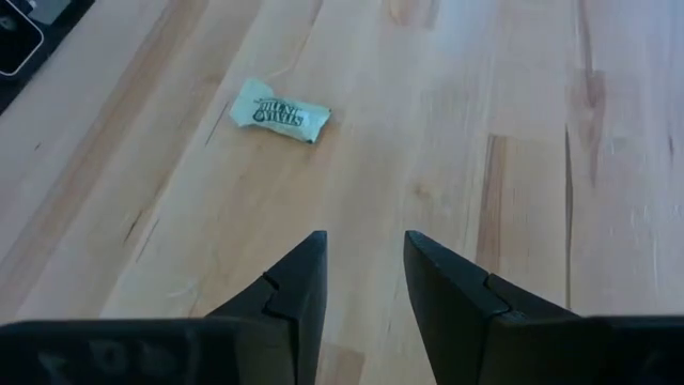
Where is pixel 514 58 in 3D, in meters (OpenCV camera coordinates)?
(0.116, -0.088, 0.229)

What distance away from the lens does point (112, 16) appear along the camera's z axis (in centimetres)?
27.2

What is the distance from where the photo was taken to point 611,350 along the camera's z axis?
0.122 ft

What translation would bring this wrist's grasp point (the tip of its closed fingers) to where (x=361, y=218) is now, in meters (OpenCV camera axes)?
(0.001, -0.004, 0.078)

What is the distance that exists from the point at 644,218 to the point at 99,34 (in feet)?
1.23

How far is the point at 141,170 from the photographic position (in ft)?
0.68

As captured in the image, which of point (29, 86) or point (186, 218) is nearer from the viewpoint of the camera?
point (186, 218)

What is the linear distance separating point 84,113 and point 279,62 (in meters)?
0.13

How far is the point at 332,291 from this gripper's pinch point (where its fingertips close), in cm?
7.1

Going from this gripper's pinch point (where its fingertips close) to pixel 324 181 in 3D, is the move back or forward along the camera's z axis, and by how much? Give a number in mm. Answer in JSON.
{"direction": "forward", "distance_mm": 89}

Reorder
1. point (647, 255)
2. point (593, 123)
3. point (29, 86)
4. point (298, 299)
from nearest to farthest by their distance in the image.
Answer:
1. point (298, 299)
2. point (647, 255)
3. point (593, 123)
4. point (29, 86)

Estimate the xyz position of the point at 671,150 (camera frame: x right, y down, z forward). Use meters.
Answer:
(0.186, -0.023, 0.193)

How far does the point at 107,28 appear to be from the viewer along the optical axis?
0.27m

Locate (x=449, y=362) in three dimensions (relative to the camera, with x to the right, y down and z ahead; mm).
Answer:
(24, 37, 76)

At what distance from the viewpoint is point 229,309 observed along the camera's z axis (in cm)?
6.1

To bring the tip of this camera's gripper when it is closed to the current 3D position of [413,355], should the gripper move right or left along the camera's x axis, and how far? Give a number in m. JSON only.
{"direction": "right", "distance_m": 0.023}

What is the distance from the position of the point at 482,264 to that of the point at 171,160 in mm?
185

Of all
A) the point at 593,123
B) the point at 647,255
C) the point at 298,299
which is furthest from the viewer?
the point at 593,123

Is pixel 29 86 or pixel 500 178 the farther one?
pixel 29 86

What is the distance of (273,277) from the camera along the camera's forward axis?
7.3 cm

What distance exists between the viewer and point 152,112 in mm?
227

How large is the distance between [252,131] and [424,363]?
159 millimetres

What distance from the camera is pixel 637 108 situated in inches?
8.12

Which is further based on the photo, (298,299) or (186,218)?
(186,218)

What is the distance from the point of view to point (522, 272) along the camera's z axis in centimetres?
17.0

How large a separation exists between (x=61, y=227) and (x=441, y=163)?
0.719 ft

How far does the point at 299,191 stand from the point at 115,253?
10.5 centimetres
